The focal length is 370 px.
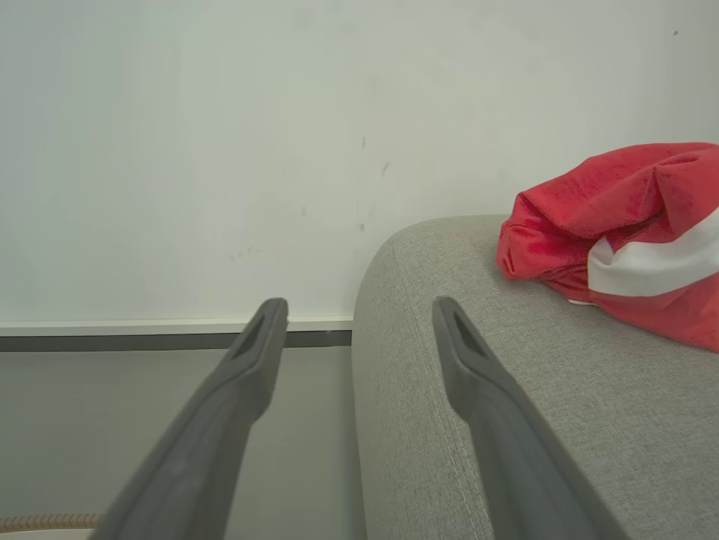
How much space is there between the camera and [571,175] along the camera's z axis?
0.867 ft

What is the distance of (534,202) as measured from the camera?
0.268 meters

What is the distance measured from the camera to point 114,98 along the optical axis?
0.473 metres

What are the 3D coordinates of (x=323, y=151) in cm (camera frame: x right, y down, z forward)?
(-5.1, -16.6, 52.2)

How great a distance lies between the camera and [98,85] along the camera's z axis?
18.30 inches

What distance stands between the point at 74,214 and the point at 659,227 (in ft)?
2.262

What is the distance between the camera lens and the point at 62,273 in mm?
586

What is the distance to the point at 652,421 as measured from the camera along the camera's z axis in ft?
0.576

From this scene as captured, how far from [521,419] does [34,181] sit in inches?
26.93

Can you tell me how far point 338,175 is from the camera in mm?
540

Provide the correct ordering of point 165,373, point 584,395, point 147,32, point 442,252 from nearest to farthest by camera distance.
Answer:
point 584,395 → point 442,252 → point 147,32 → point 165,373

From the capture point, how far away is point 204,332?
64.6cm

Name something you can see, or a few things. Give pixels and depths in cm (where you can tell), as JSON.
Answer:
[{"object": "broad white band", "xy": [662, 270]}, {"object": "grey seat", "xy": [604, 419], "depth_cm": 18.0}, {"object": "skirting board", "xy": [117, 327], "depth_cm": 62.6}]

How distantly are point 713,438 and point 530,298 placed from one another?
13.5 centimetres

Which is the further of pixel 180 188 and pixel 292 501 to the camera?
pixel 180 188

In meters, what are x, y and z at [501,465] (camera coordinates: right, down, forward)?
(0.026, 0.036, 0.062)

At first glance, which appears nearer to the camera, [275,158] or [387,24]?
[387,24]

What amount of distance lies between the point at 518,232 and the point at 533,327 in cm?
7.4
